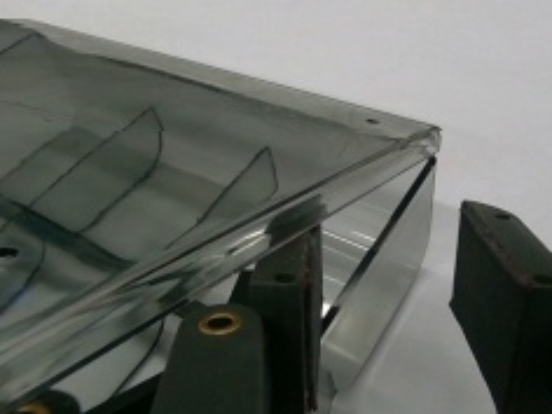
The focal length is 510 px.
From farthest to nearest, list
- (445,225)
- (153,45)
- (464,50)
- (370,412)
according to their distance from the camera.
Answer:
(153,45)
(464,50)
(445,225)
(370,412)

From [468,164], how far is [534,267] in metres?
0.126

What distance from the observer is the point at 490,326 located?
0.261 feet

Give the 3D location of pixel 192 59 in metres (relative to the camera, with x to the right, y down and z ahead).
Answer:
(-0.043, -0.078, 0.280)

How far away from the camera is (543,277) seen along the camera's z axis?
7.0 cm

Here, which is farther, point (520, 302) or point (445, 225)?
point (445, 225)

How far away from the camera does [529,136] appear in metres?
0.194

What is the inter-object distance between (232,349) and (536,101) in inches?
7.61

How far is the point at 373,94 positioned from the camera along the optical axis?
0.230 metres

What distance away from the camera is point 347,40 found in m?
0.266

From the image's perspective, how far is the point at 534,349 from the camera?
0.229 ft

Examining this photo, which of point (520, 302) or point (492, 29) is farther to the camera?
point (492, 29)

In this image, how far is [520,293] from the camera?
0.226 ft

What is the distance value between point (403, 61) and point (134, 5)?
0.186 metres

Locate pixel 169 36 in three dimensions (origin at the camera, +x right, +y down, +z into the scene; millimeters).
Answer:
(-59, -97, 303)

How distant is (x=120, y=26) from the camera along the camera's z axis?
1.057ft

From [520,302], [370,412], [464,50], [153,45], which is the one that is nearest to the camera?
[520,302]

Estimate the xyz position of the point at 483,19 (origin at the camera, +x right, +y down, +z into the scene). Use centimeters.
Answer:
(10.8, -9.8, 25.6)

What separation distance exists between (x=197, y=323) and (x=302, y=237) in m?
0.026

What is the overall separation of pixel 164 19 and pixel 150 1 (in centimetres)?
3.0

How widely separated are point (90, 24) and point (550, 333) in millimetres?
329

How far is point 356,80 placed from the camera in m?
0.240
